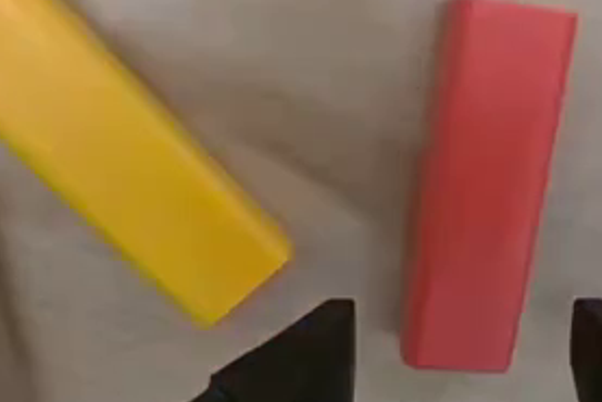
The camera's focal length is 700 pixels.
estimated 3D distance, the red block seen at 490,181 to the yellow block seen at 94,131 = 7.4 centimetres.
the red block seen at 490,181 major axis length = 7.5 centimetres.
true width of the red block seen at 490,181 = 2.5 centimetres.
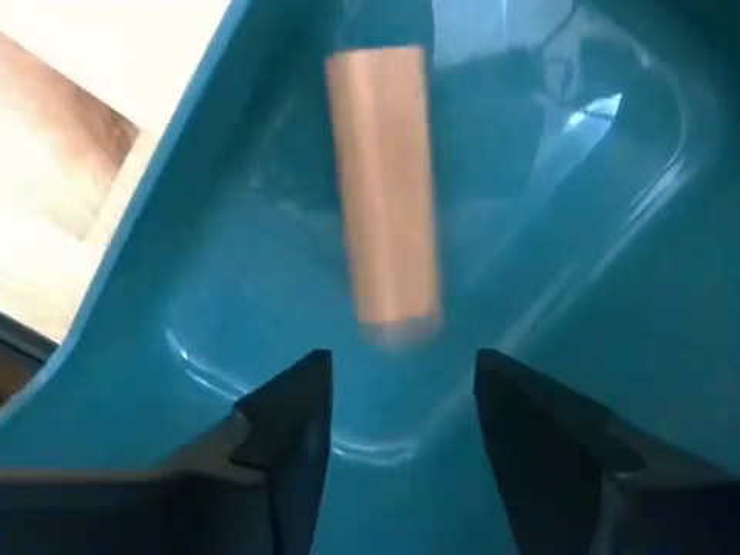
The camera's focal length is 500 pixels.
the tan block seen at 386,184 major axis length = 7.8 centimetres.
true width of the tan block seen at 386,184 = 2.6 centimetres.
